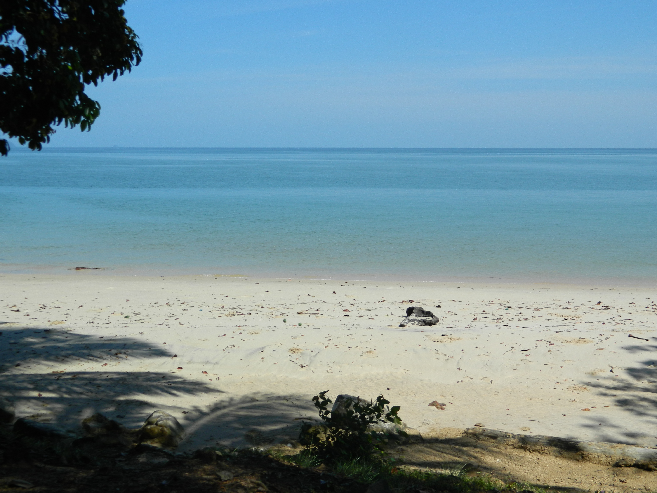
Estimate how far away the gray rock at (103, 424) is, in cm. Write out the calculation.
Edge pixels: (83, 429), (124, 426)
Real span ≈ 34.5 cm
Apparent span = √((124 − 83)² + (429 − 426)²) = 41 px
Focal length ≈ 550 px
Distance = focal length × real span ÷ apparent span = 550 × 34.5 ÷ 41 = 462.8 cm
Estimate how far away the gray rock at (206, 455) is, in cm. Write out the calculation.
Edge pixels: (193, 454), (222, 454)
Real span ≈ 20.0 cm
Apparent span = 222 − 193 = 29 px
Distance = focal length × real span ÷ apparent span = 550 × 20.0 ÷ 29 = 379.3 cm
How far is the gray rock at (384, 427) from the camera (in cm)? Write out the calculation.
Edge pixels: (366, 427), (405, 427)
Real span ≈ 35.9 cm
Apparent span = 405 − 366 = 39 px
Distance = focal length × real span ÷ apparent span = 550 × 35.9 ÷ 39 = 506.3 cm
